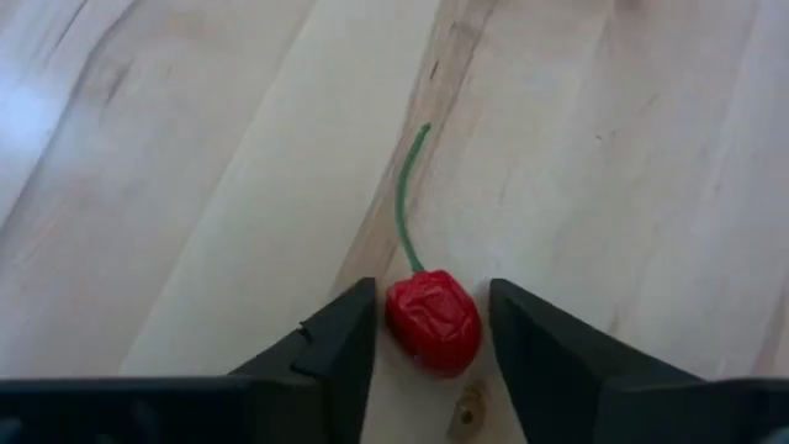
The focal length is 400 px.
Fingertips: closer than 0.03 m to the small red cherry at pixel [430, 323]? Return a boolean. True
